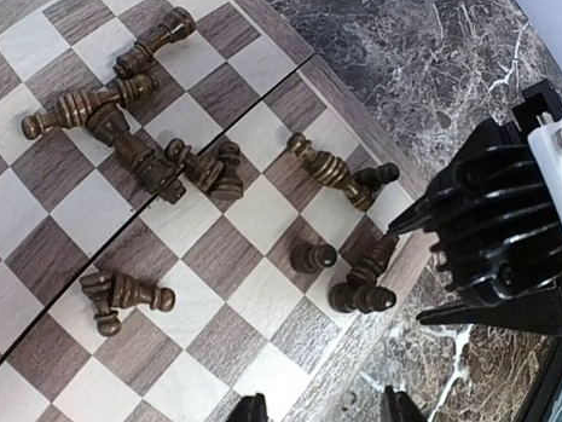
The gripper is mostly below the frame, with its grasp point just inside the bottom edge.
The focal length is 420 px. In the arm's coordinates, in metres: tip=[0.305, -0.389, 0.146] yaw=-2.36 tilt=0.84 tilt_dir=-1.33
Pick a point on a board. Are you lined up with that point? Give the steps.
Board: at (47, 398)
Where the gripper would land if it went straight down: (212, 361)
Error right in the image ≈ -0.078 m
Error up in the image ≈ -0.019 m
Image right, in the arm's axes = (cos(yaw), sin(yaw)) = (cos(-2.36), sin(-2.36)) = (-0.710, -0.704)
Image up, in the arm's axes = (-sin(yaw), cos(yaw)) = (0.704, -0.710)
Move = error right × image right + error up × image up = -0.078 × (-0.710, -0.704) + (-0.019) × (0.704, -0.710) = (0.042, 0.068) m
Target = tip + move = (0.305, -0.389) + (0.042, 0.068) = (0.347, -0.321) m
Length of the move = √(0.042² + 0.068²) = 0.080 m
Lined up (within 0.02 m)? 0.080 ≥ 0.02, so no
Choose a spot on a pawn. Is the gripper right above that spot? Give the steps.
Pawn: at (310, 259)
Where the gripper would land if it went straight down: (212, 361)
Error right in the image ≈ 0.042 m
Error up in the image ≈ 0.050 m
Image right, in the arm's axes = (cos(yaw), sin(yaw)) = (cos(-2.36), sin(-2.36)) = (-0.710, -0.704)
Image up, in the arm's axes = (-sin(yaw), cos(yaw)) = (0.704, -0.710)
Move = error right × image right + error up × image up = 0.042 × (-0.710, -0.704) + 0.050 × (0.704, -0.710) = (0.005, -0.065) m
Target = tip + move = (0.305, -0.389) + (0.005, -0.065) = (0.310, -0.454) m
Length of the move = √(0.005² + (-0.065)²) = 0.065 m
Lined up (within 0.02 m)? 0.065 ≥ 0.02, so no
